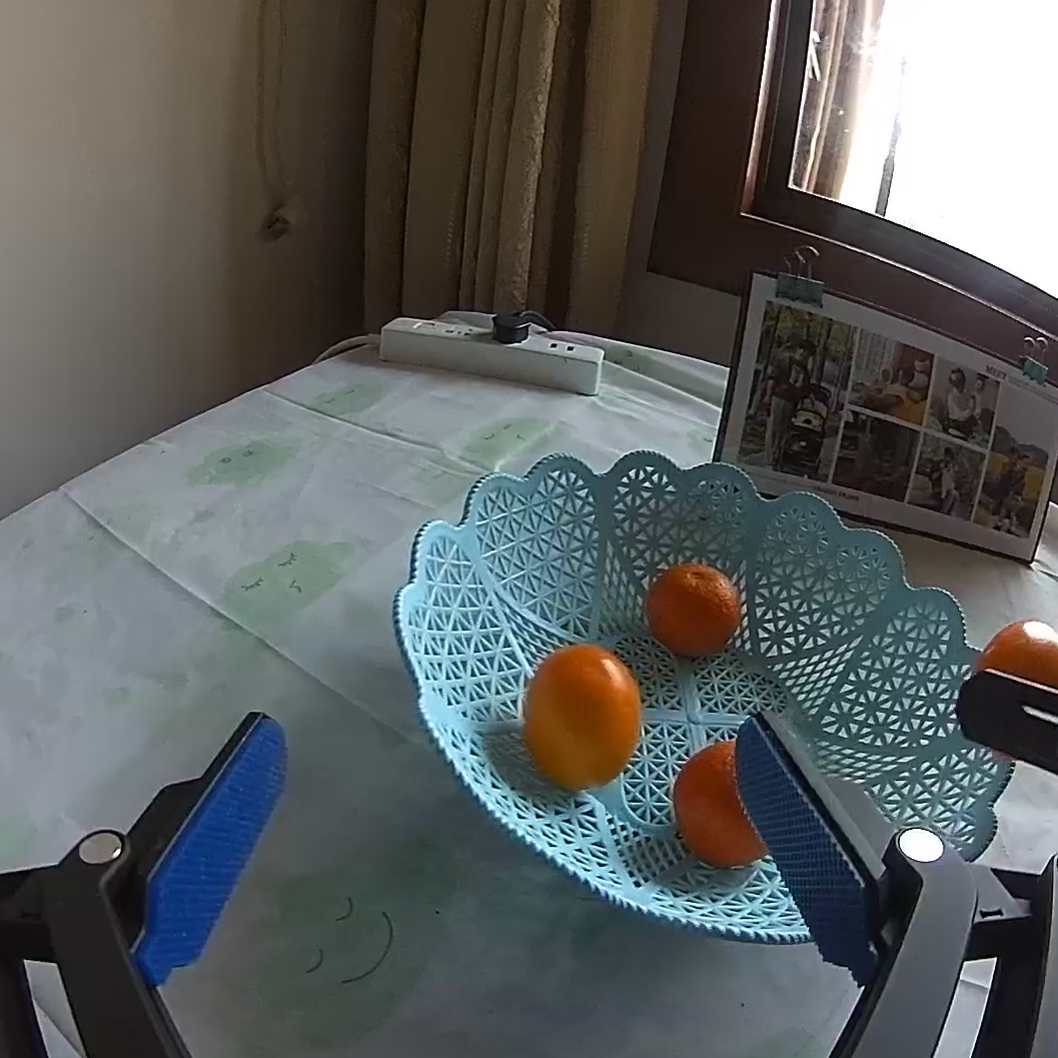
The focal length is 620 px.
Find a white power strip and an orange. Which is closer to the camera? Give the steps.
White power strip: pixel (458, 347), depth: about 48.0 cm
Orange: pixel (581, 700), depth: about 18.2 cm
Depths: 18.2 < 48.0
Closer to the camera: orange
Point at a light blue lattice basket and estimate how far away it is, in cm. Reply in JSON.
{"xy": [553, 555], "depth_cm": 25.4}
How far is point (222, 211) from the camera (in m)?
0.591
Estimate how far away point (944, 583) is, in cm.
31.9
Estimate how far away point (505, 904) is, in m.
0.157
